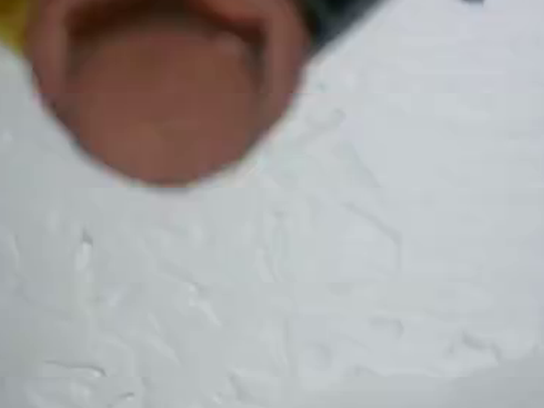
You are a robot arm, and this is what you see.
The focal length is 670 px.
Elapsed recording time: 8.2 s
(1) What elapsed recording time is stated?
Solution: The stated elapsed recording time is 8.2 seconds.
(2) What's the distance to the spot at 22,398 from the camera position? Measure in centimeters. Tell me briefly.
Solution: Estimated at 27.1cm.
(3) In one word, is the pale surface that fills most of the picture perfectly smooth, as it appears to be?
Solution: Textured
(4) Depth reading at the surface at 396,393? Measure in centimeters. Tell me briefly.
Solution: 27.7cm from the camera.
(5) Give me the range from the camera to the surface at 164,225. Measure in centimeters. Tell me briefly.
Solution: I'd say 28.1cm.
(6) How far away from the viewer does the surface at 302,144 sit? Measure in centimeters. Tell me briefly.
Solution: Somewhere near 28.7cm.
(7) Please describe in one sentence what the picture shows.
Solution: The picture shows a blurry, rounded reddish-brown object at the upper left, in front of a whitish surface with uneven marks, with patches of yellow and dark colour at the top edge.
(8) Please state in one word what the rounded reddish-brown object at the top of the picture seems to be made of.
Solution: Plastic
